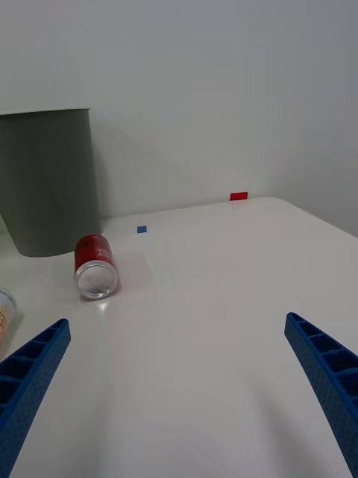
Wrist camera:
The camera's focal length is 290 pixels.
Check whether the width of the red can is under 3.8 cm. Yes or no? no
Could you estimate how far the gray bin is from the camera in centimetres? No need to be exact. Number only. 46
